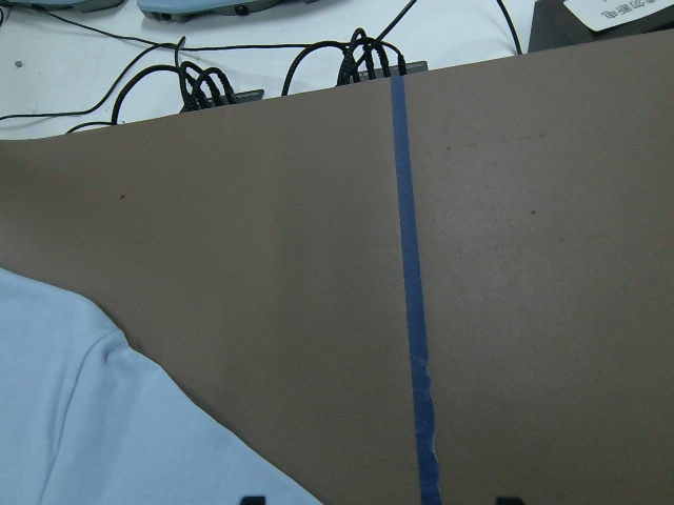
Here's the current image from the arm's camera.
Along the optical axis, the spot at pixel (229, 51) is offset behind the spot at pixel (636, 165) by 30.4 cm.
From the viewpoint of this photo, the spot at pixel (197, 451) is 26.9 cm away.
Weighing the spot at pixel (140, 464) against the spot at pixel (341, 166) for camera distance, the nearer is the spot at pixel (140, 464).
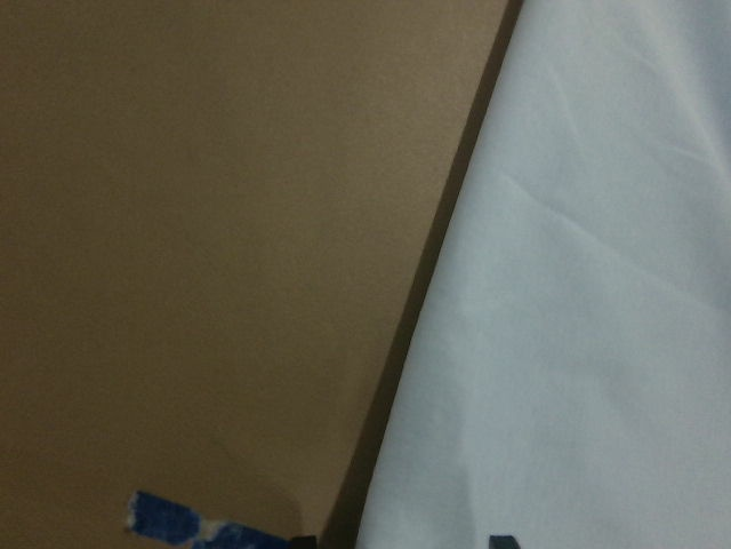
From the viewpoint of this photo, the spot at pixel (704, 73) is 23.9 cm away.
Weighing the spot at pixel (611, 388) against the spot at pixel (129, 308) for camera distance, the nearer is the spot at pixel (129, 308).
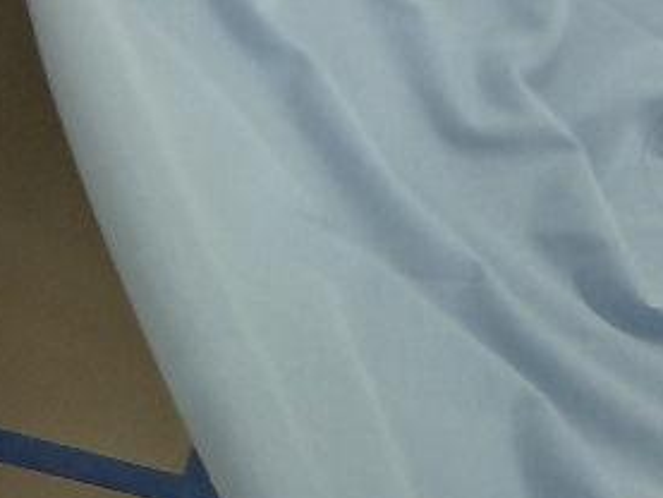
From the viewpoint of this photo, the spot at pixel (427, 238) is 38.2 cm away.
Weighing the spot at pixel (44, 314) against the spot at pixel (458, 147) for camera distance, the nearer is the spot at pixel (44, 314).
